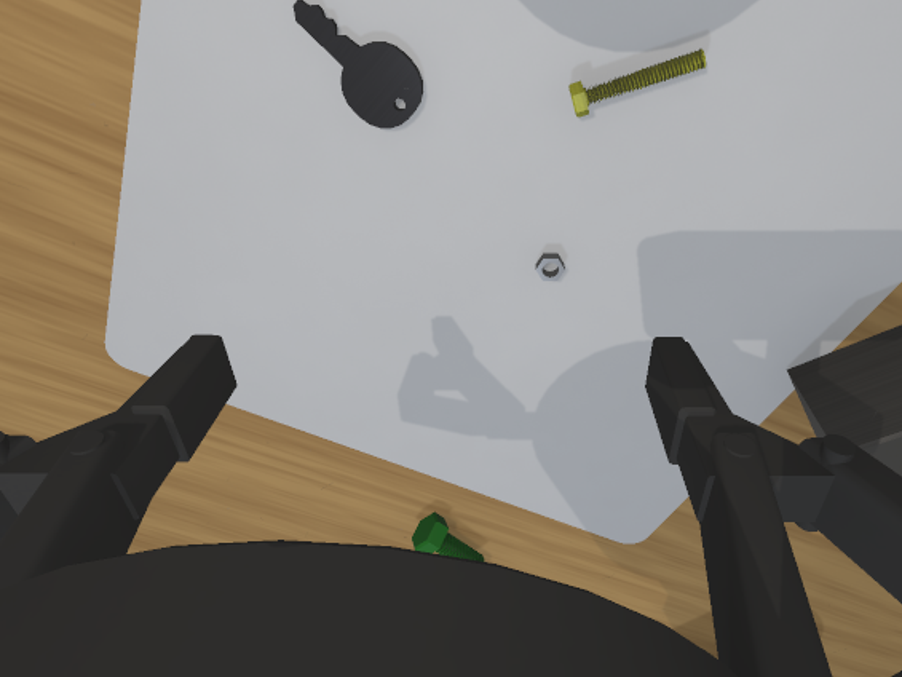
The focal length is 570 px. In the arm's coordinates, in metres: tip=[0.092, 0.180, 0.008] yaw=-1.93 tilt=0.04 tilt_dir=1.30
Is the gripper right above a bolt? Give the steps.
Bolt: at (634, 80)
Going straight down, the gripper lands at: (480, 188)
Error right in the picture ≈ 0.050 m
Error up in the picture ≈ 0.038 m
Picture right, in the arm's axes = (cos(yaw), sin(yaw)) = (cos(-1.93), sin(-1.93)) = (-0.352, -0.936)
Picture up, in the arm's axes = (-sin(yaw), cos(yaw)) = (0.936, -0.352)
Move = error right · picture right + error up · picture up = 0.050 · (-0.352, -0.936) + 0.038 · (0.936, -0.352) = (0.018, -0.060) m
New position = tip + move = (0.092, 0.180) + (0.018, -0.060) = (0.110, 0.120) m
Distance to move = √(0.018² + (-0.060)²) = 0.063 m
Lined up (within 0.02 m)? 0.063 ≥ 0.02, so no
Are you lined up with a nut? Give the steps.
Nut: at (549, 259)
Going straight down, the gripper lands at: (480, 188)
Error right in the picture ≈ 0.026 m
Error up in the picture ≈ -0.026 m
Picture right, in the arm's axes = (cos(yaw), sin(yaw)) = (cos(-1.93), sin(-1.93)) = (-0.352, -0.936)
Picture up, in the arm's axes = (-sin(yaw), cos(yaw)) = (0.936, -0.352)
Move = error right · picture right + error up · picture up = 0.026 · (-0.352, -0.936) + (-0.026) · (0.936, -0.352) = (-0.033, -0.015) m
New position = tip + move = (0.092, 0.180) + (-0.033, -0.015) = (0.059, 0.165) m
Distance to move = √((-0.033)² + (-0.015)²) = 0.036 m
Lined up (within 0.02 m)? 0.036 ≥ 0.02, so no
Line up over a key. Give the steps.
Key: at (367, 71)
Going straight down, the gripper lands at: (480, 188)
Error right in the picture ≈ -0.035 m
Error up in the picture ≈ 0.039 m
Picture right, in the arm's axes = (cos(yaw), sin(yaw)) = (cos(-1.93), sin(-1.93)) = (-0.352, -0.936)
Picture up, in the arm's axes = (-sin(yaw), cos(yaw)) = (0.936, -0.352)
Move = error right · picture right + error up · picture up = -0.035 · (-0.352, -0.936) + 0.039 · (0.936, -0.352) = (0.049, 0.019) m
New position = tip + move = (0.092, 0.180) + (0.049, 0.019) = (0.141, 0.199) m
Distance to move = √(0.049² + 0.019²) = 0.053 m
Lined up to begin with (within 0.02 m)? 0.053 ≥ 0.02, so no
